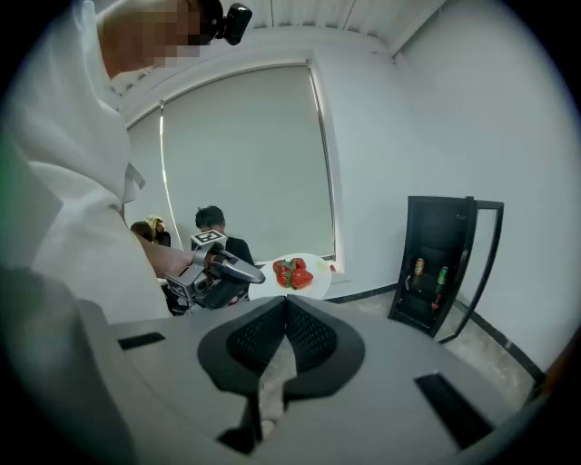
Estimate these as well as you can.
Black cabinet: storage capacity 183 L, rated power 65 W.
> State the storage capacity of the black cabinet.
The black cabinet's storage capacity is 183 L.
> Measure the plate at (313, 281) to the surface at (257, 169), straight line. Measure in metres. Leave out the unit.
1.219
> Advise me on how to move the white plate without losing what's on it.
Keep the plate level and move it slowly so the red items on it don't slide off.
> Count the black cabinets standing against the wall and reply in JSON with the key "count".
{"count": 1}
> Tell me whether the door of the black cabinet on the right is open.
Yes, the black cabinet's door is open.
